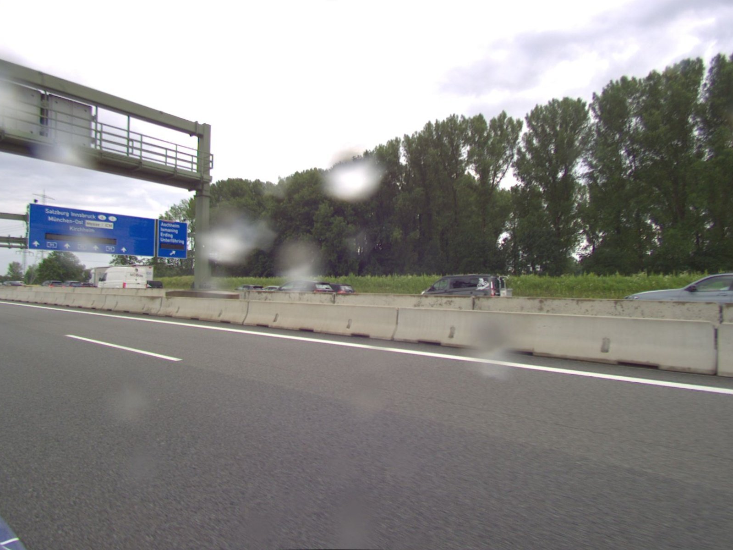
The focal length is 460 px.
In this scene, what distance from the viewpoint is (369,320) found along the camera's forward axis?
38.4 ft

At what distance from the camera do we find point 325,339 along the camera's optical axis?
37.4ft

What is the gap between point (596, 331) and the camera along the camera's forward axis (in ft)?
28.0

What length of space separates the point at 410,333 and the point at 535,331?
283 centimetres

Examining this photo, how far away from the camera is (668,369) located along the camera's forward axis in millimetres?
7717

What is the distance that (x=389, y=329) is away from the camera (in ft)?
36.9

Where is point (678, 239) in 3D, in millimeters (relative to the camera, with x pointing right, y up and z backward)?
(47600, 5233, -73618)

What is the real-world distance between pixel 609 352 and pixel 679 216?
83365 mm

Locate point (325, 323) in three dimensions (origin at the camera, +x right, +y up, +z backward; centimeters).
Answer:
(-115, -132, -1262)

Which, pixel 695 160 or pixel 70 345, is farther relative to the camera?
pixel 695 160

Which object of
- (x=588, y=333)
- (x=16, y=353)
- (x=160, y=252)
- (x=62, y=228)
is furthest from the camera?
(x=160, y=252)

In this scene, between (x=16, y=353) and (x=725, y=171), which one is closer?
(x=16, y=353)

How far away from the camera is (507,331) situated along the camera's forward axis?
9492 mm

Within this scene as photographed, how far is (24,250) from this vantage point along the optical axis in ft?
178

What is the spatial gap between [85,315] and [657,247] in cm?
8221

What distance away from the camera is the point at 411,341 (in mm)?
10667

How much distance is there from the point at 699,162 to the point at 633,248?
1712 centimetres

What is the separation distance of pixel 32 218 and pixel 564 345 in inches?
2563

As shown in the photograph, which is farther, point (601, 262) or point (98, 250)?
point (601, 262)

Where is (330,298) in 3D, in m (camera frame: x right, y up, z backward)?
(-1.50, -0.94, -18.63)

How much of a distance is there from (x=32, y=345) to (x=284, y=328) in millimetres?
6294

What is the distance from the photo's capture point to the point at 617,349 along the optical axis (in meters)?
8.25

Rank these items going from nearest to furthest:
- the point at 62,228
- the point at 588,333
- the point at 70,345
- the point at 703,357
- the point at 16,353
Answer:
the point at 703,357 < the point at 588,333 < the point at 16,353 < the point at 70,345 < the point at 62,228
